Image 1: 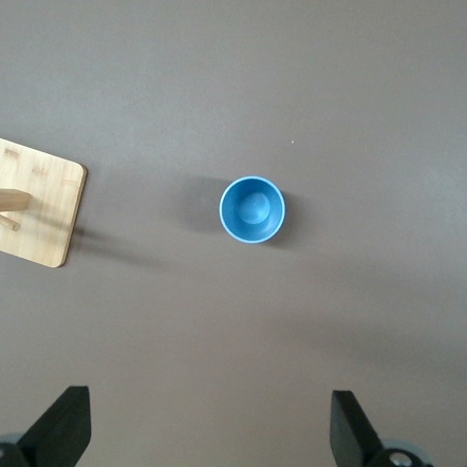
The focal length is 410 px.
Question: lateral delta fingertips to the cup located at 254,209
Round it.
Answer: right by 3cm

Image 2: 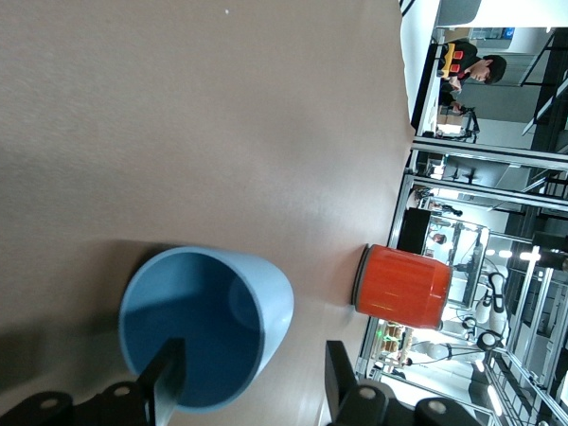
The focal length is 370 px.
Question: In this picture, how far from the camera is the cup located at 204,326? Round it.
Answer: 24cm

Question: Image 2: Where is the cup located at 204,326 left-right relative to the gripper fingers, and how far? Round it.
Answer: left by 4cm

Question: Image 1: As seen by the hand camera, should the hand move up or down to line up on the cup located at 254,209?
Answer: up

